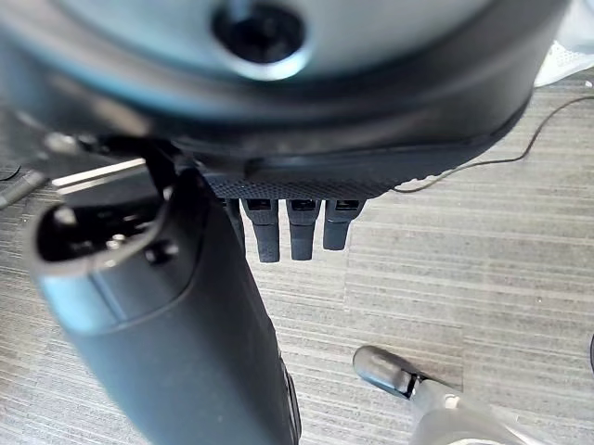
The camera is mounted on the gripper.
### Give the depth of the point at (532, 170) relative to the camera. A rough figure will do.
around 68 centimetres

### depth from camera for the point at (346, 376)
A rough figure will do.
around 64 centimetres

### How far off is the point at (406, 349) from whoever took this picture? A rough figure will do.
around 63 centimetres

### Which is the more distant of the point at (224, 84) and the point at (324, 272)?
the point at (324, 272)

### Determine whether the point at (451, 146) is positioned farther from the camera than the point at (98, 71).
yes

